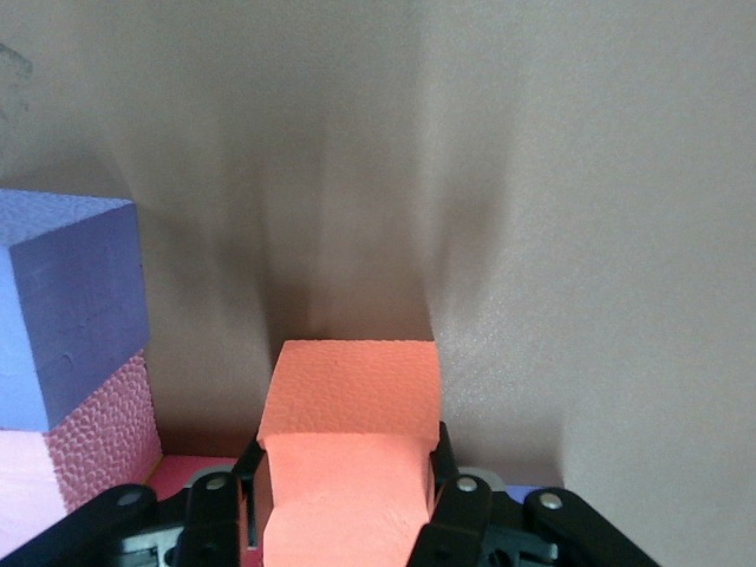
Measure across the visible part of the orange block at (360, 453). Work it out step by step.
Actual span ~ 4.7 cm
Edge pixels: (267, 453), (428, 453)
Span in the image = 428 - 267 = 161 px
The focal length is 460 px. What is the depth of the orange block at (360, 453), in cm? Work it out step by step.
Distance from the camera = focal length * actual span / span in the image = 460 * 4.7 / 161 = 13.4 cm
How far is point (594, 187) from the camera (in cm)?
15.8
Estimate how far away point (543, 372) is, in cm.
18.5
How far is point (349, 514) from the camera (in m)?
0.141
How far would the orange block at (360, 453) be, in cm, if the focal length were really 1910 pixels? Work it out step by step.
Distance from the camera = focal length * actual span / span in the image = 1910 * 4.7 / 161 = 55.8 cm
